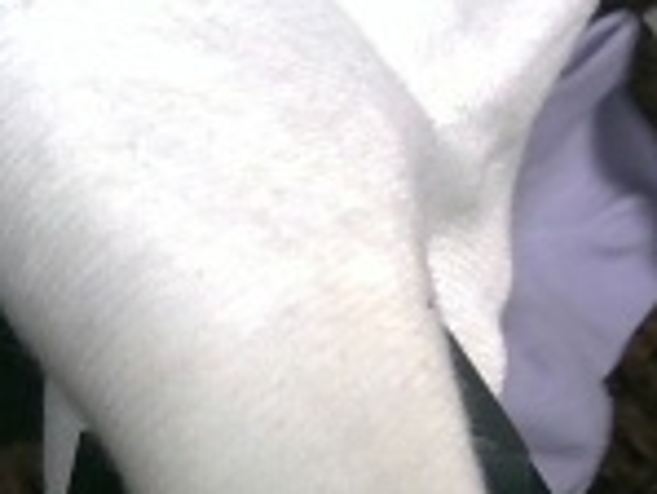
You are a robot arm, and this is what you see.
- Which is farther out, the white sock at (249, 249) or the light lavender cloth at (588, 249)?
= light lavender cloth
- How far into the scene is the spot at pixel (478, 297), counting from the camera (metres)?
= 0.148
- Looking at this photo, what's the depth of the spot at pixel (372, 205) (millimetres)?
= 79
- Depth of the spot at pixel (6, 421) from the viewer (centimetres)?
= 17.8
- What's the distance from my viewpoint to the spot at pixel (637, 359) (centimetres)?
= 23.2
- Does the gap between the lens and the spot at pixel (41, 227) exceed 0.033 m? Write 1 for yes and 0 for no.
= 1
